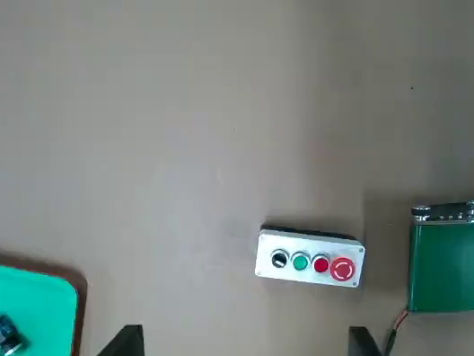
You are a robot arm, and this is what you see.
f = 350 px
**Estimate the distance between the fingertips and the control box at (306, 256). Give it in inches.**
About 15.8 in straight-line.

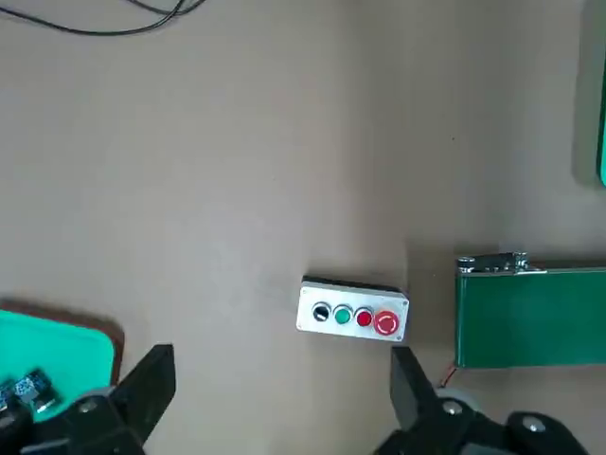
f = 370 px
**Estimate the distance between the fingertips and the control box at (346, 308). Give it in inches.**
About 16.7 in straight-line.

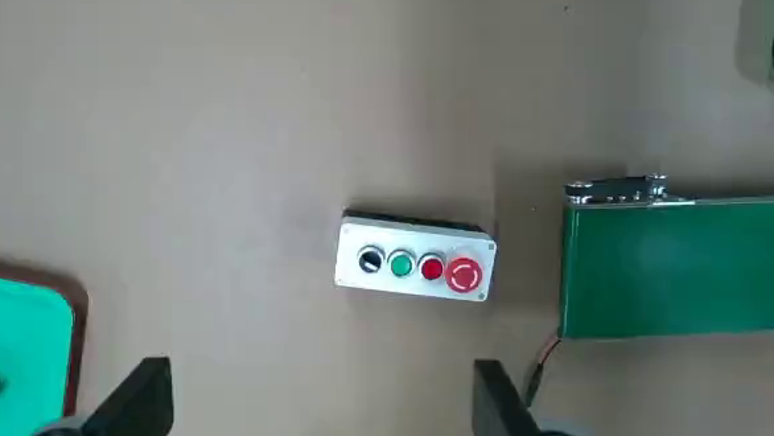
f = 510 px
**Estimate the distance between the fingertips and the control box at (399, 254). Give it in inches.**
About 15.7 in straight-line.

